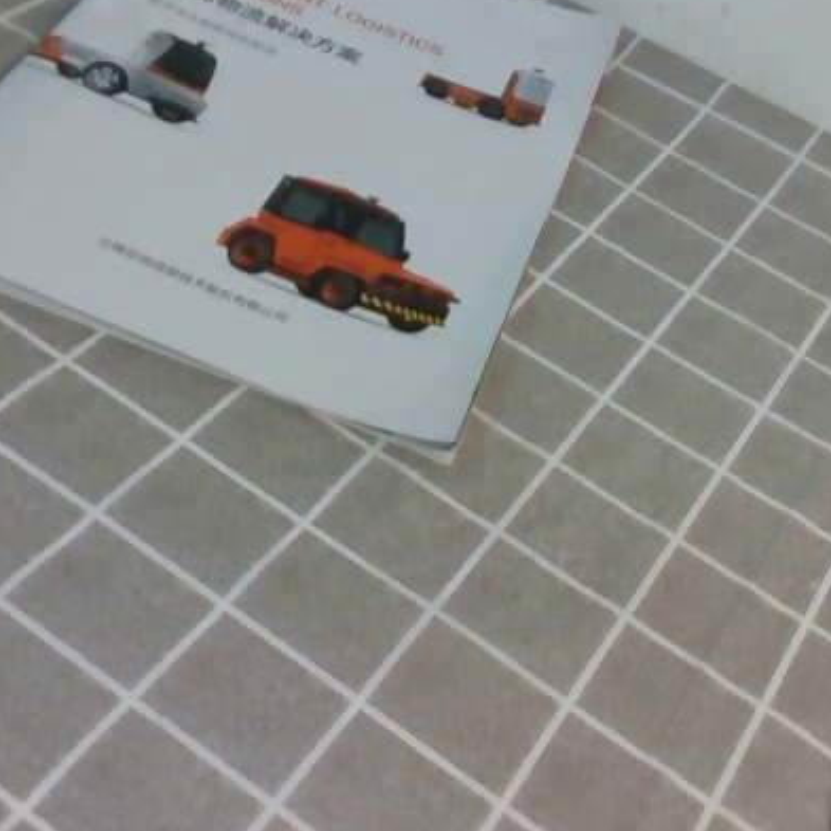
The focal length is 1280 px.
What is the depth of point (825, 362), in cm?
49.7
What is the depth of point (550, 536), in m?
0.412
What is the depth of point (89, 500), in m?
0.382
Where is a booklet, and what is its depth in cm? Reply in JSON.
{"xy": [275, 163], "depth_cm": 49.8}
